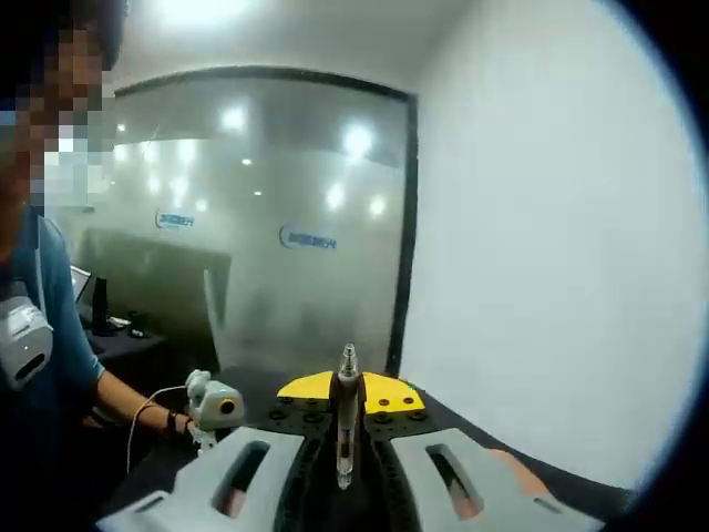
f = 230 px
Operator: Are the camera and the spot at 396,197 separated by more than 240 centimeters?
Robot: No
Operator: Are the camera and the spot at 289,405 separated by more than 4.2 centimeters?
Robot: Yes
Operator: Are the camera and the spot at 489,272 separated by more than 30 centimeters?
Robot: Yes
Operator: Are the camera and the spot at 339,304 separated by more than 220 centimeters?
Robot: No
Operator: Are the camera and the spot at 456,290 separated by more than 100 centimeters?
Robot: No
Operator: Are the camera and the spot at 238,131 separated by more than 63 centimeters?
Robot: Yes
